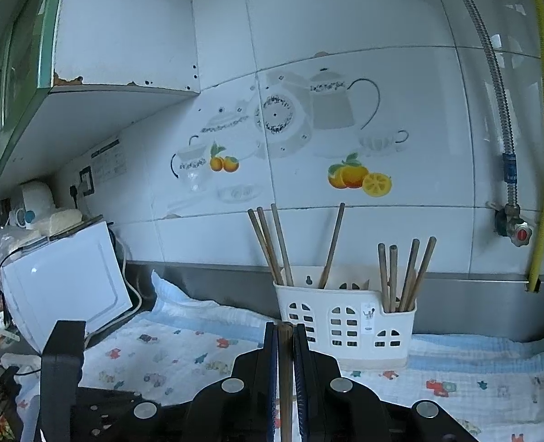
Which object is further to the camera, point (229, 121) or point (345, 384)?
point (229, 121)

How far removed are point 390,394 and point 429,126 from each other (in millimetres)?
381

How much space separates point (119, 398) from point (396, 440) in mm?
255

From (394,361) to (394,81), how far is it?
0.411 meters

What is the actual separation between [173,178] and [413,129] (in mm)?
473

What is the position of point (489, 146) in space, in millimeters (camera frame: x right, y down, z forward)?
(312, -123, 309)

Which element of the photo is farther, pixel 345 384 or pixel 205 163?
pixel 205 163

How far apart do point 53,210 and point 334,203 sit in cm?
83.5

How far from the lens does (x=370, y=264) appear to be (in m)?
0.438

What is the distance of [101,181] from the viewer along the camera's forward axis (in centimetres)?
70.8

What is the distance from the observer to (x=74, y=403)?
0.393ft

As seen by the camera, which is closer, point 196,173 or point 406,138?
point 406,138

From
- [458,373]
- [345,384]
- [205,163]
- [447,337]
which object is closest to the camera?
[345,384]

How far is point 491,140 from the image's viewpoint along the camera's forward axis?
306mm

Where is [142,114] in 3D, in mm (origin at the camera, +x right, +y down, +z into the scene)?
(-277, -239, 533)

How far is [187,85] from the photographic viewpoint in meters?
0.463

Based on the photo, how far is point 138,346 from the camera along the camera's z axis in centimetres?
49.2

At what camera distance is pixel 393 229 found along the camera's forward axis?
41.0 cm

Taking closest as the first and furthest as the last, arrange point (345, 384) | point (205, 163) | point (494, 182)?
point (345, 384), point (494, 182), point (205, 163)

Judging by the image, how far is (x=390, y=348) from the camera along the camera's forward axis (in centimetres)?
33.4

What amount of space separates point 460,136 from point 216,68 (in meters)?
0.429

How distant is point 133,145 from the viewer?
0.610 meters

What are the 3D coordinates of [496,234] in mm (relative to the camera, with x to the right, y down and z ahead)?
(344, 6, 330)
